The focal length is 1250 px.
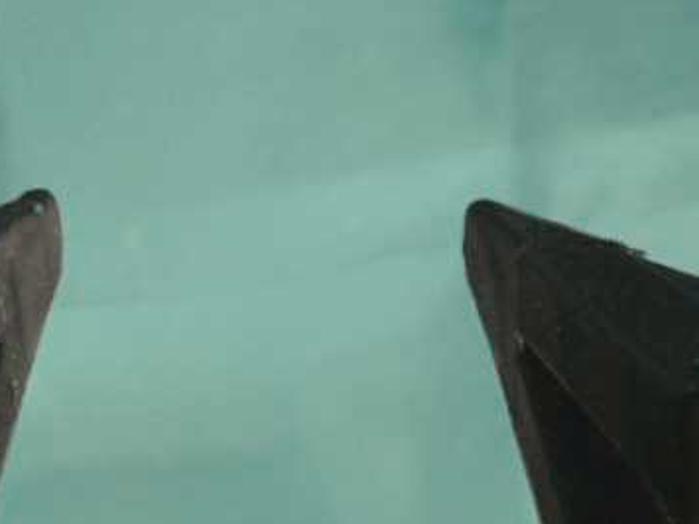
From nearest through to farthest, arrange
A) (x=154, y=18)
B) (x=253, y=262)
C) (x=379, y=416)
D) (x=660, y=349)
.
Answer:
(x=660, y=349) → (x=154, y=18) → (x=253, y=262) → (x=379, y=416)

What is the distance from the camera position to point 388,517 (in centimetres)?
54.0

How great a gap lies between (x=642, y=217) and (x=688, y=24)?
0.076 m

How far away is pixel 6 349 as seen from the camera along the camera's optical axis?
0.155 meters

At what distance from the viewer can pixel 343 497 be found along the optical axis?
53.0 cm

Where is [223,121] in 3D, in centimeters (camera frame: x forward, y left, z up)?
(43.1, 4.3, 4.9)

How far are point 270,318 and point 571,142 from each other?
0.418 feet

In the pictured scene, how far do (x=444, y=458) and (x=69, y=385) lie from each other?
0.511ft

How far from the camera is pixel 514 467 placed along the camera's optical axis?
0.537 metres

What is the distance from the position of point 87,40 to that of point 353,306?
0.144m

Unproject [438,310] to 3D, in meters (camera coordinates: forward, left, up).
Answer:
(0.488, -0.034, -0.018)

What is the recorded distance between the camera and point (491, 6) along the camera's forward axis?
0.427 m

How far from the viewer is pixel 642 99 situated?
45.7 centimetres

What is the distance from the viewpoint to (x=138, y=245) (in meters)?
0.450

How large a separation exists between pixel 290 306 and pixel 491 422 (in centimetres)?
10.3

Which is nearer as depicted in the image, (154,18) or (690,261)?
(154,18)

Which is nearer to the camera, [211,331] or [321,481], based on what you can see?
[211,331]

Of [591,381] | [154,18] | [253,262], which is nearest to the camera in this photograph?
[591,381]

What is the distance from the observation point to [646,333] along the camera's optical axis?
11.7 centimetres

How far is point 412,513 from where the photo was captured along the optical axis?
21.30 inches

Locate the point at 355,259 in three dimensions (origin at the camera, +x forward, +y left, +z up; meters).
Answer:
(0.469, -0.003, 0.002)

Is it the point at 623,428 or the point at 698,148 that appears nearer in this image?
the point at 623,428
